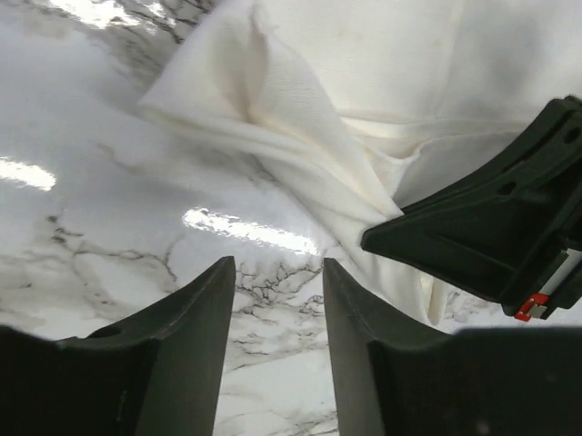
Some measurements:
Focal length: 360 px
* **the point at 475,267 z distance from camera:** 199 millimeters
* **the point at 143,415 z distance from camera:** 64 millimeters
* **the point at 292,58 z distance from camera:** 151 millimeters
* **the point at 325,374 z distance from camera:** 272 millimeters
